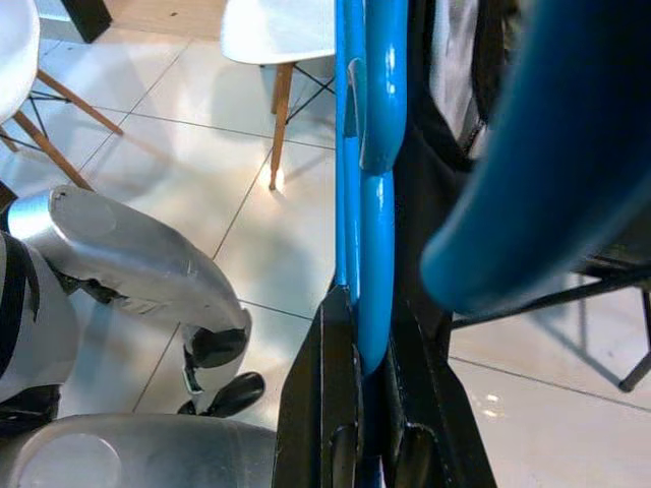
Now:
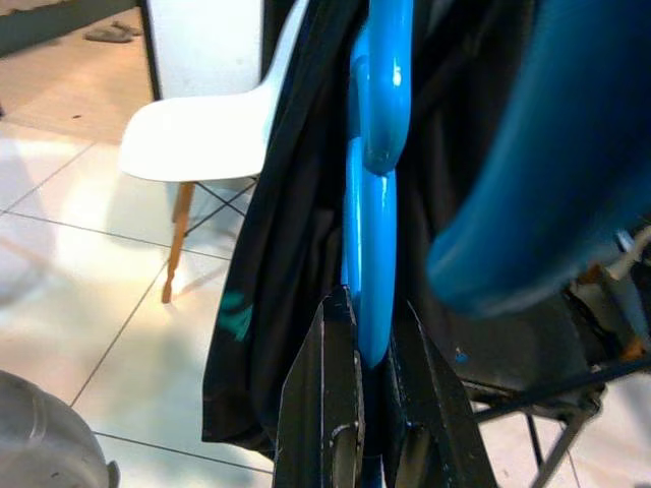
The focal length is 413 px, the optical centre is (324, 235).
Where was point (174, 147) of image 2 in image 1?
[269, 31]
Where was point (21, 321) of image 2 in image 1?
[156, 207]
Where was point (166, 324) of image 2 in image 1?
[274, 210]
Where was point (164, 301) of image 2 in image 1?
[270, 188]
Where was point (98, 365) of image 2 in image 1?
[220, 244]
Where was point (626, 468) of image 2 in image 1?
out of view
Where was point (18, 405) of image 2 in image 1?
[173, 253]
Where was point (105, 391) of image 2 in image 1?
[229, 265]
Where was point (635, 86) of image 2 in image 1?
on the gripper
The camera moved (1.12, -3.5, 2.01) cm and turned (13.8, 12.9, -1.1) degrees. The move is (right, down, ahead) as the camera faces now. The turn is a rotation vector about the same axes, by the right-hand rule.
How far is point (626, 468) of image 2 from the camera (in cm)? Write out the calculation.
In image 1: out of view, so can't triangulate
Depth ~ 85.3 cm
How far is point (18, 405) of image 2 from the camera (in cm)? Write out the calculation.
In image 1: (173, 253)
Lens distortion: small
Corrected for the turn = (173, 253) rotated by (-13.8, -12.9, 1.1) degrees = (44, 360)
Shift in y = 360 - 405 = -45 px
Pixels from centre = 360 - 235 = 125 px
Depth = (focal length * move down - pixels from centre * move ahead) / shift = (413 * (-3.5) - 125 * 2.01) / (-45) = (-1445.5 - 251.25) / (-45) = -1696.75 / (-45) = 37.7 cm
